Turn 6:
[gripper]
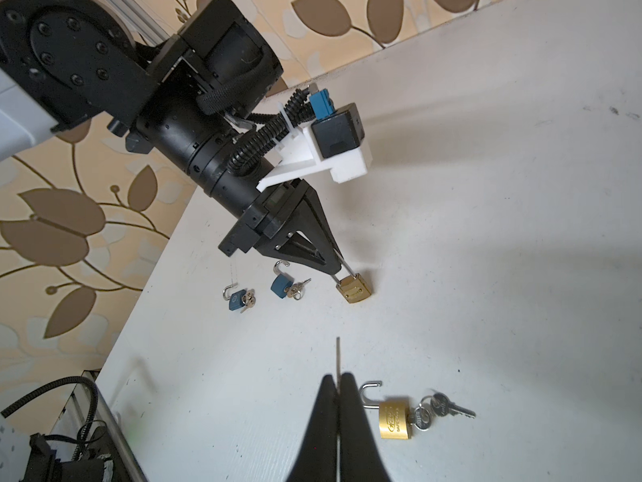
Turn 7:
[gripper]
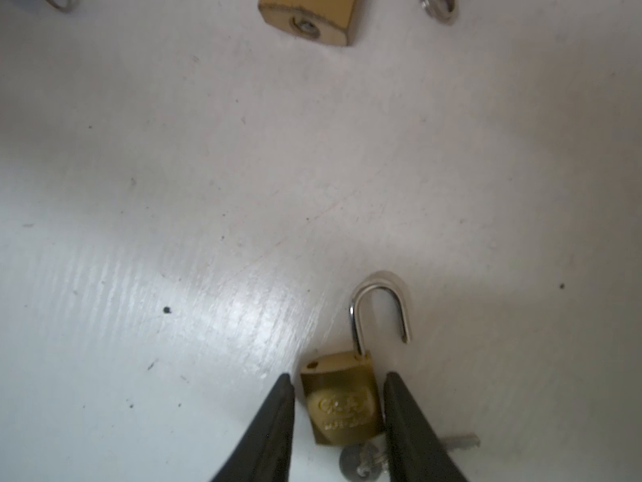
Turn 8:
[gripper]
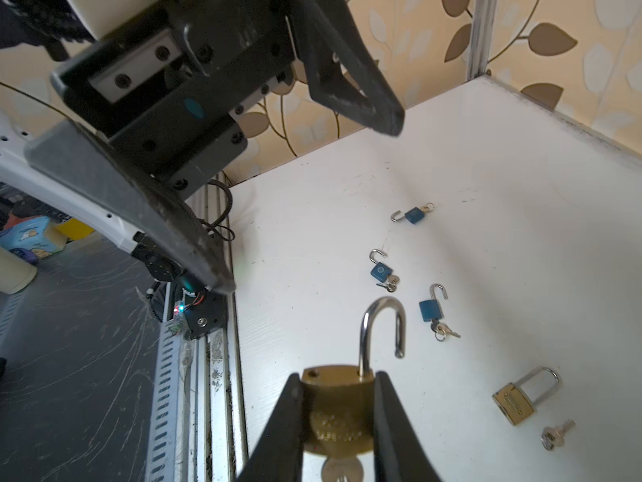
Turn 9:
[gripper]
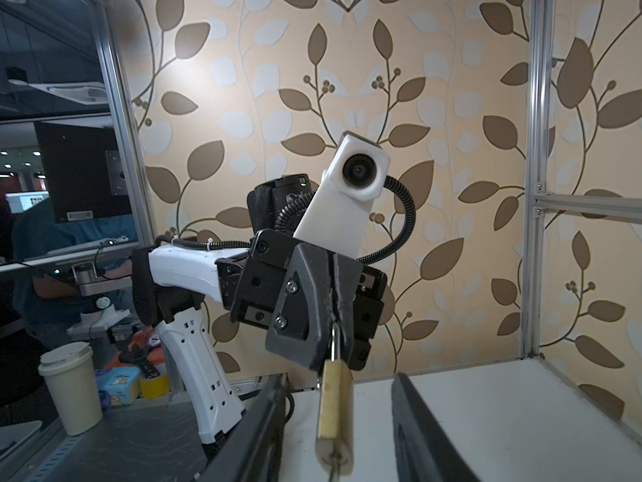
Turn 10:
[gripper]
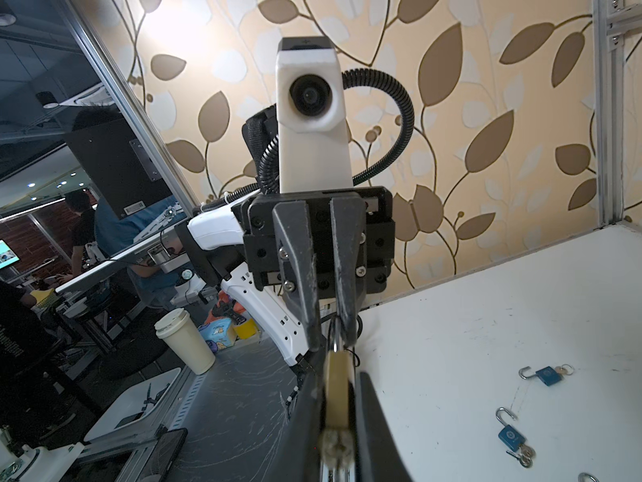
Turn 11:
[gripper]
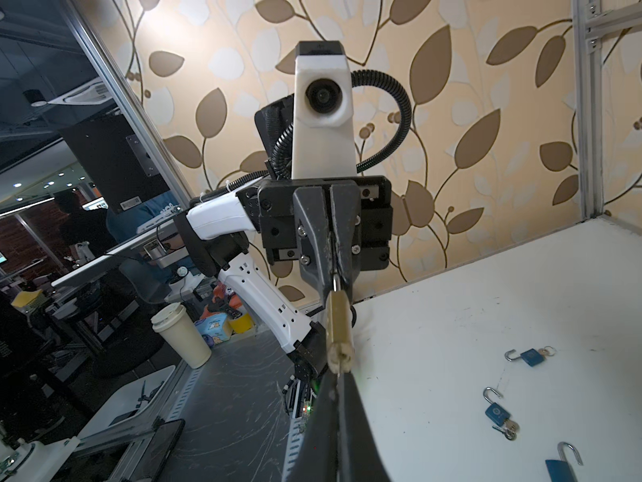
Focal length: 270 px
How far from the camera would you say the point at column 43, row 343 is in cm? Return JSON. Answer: {"value_cm": 216.6}
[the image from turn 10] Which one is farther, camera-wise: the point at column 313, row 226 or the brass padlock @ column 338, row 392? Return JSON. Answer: {"value": "point at column 313, row 226"}
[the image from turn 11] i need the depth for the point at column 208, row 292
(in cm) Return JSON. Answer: {"value_cm": 135.6}
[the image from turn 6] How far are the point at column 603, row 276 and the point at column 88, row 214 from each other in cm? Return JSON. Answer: {"value_cm": 86.1}
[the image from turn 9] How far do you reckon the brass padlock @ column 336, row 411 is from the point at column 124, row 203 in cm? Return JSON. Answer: {"value_cm": 94.7}
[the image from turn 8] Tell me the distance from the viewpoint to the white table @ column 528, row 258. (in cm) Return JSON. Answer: {"value_cm": 36.9}
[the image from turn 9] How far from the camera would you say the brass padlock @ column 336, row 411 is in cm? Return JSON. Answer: {"value_cm": 8.5}
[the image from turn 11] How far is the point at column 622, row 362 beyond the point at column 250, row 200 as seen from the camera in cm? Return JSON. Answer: {"value_cm": 5.7}
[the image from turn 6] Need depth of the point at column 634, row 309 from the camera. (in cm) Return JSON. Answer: {"value_cm": 16.6}
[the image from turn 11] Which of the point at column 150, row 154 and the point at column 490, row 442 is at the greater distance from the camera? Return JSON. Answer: {"value": "point at column 150, row 154"}
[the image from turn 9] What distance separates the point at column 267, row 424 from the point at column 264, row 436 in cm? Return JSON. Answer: {"value_cm": 0.3}
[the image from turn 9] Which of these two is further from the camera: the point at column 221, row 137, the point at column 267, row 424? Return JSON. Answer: {"value": "point at column 221, row 137"}
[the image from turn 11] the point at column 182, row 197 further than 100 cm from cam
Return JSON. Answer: {"value": false}
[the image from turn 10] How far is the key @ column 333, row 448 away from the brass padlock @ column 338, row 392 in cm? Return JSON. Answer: {"value_cm": 1.8}
